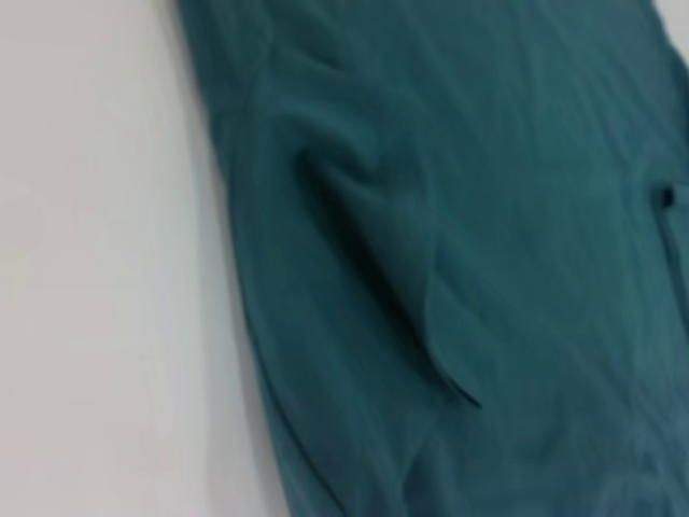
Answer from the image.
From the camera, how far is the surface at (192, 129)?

28.8 cm from the camera.

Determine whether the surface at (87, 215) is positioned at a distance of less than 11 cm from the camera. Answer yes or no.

No

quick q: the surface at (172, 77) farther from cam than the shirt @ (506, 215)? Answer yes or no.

No

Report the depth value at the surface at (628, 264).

It's 43.6 cm away.

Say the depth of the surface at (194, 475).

Maybe 23.7 cm.

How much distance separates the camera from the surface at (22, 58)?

The surface at (22, 58) sits about 25.8 cm away.

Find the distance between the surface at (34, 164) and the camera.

It's 24.6 cm away.

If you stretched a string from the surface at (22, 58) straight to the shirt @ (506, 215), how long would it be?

Around 26.2 cm, point to point.

